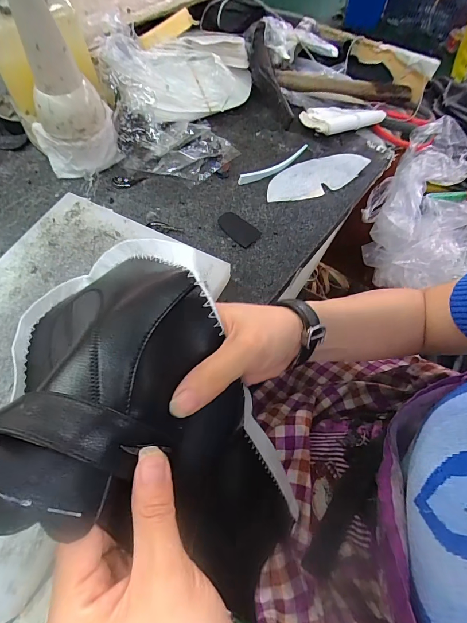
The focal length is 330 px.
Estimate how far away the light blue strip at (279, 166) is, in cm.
41.1
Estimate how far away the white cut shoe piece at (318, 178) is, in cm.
40.8
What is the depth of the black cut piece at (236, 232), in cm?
37.5
